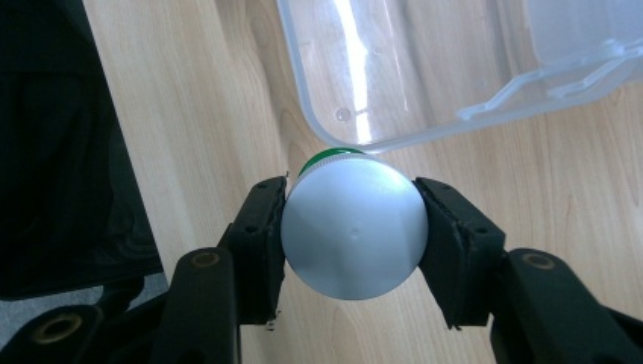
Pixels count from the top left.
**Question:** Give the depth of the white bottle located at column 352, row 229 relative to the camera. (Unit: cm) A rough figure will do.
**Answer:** Close to 9 cm.

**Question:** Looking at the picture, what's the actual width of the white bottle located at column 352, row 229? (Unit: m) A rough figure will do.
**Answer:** 0.04 m, roughly.

